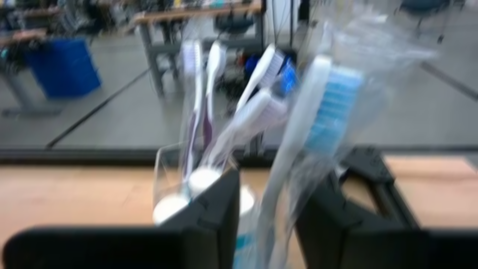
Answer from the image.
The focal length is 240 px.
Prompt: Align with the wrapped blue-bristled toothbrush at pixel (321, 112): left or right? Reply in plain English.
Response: To center on the wrapped blue-bristled toothbrush at pixel (321, 112), the arm must translate right.

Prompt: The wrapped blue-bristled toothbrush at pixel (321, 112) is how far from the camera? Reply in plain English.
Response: Along the camera's viewing axis, the wrapped blue-bristled toothbrush at pixel (321, 112) is 7.2 cm out.

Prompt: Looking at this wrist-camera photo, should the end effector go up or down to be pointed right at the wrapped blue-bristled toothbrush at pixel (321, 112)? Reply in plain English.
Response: Judging by the wrist camera, the tool tip reaches alignment with the wrapped blue-bristled toothbrush at pixel (321, 112) by moving up.

